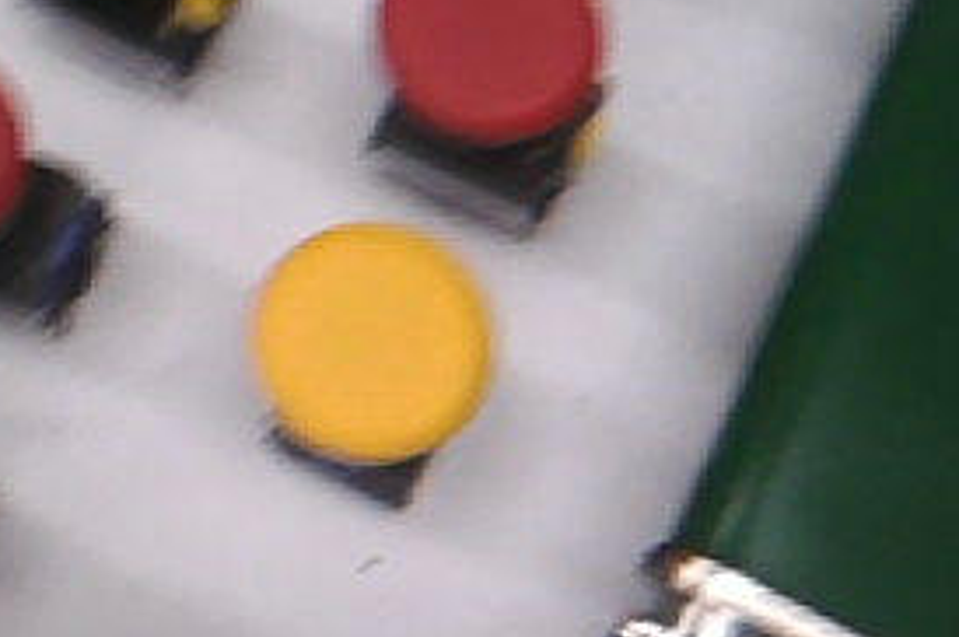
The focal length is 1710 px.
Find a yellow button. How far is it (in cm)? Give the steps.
Pixel: (372, 327)
Endpoints: (253, 344), (491, 344)
Apparent size = 491 − 253 = 238 px
Physical size ≈ 3.6 cm
Depth = focal length × physical size ÷ apparent size = 1710 × 3.6 ÷ 238 = 25.9 cm
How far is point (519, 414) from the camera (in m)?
0.334
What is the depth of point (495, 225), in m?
0.338
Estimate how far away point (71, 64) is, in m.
0.350
